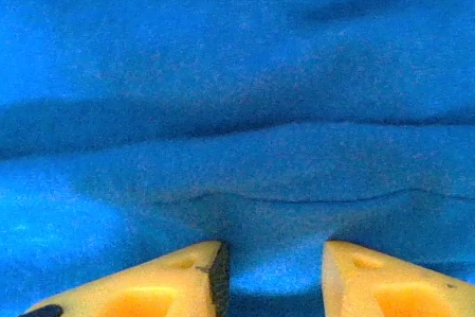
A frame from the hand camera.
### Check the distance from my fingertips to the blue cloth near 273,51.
Around 4.8 centimetres to the blue cloth near 273,51.

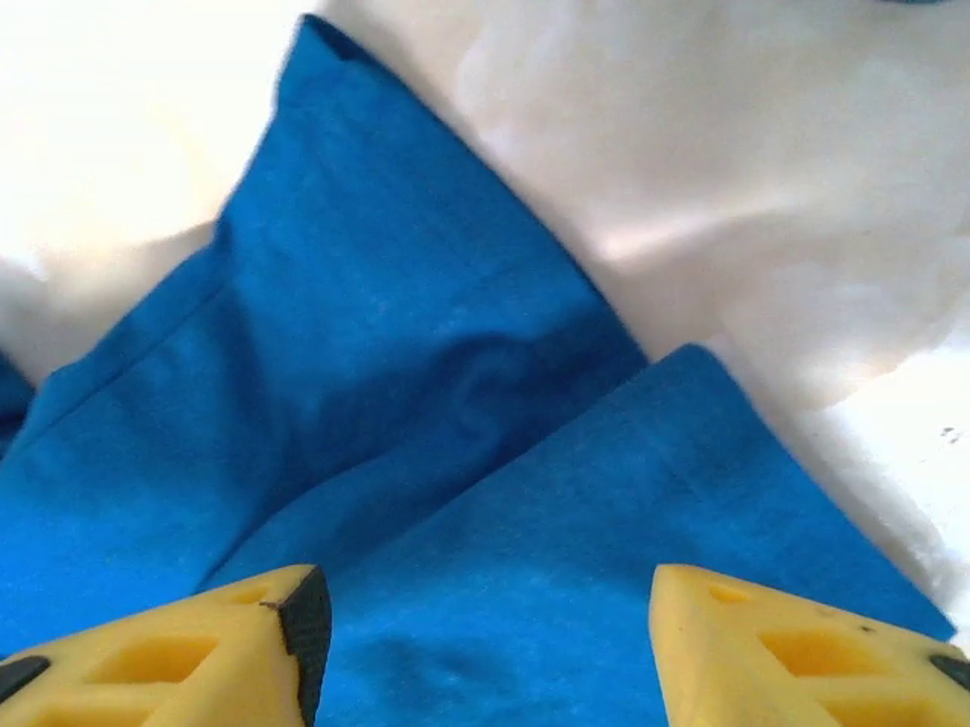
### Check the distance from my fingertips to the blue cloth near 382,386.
Around 6.8 centimetres to the blue cloth near 382,386.

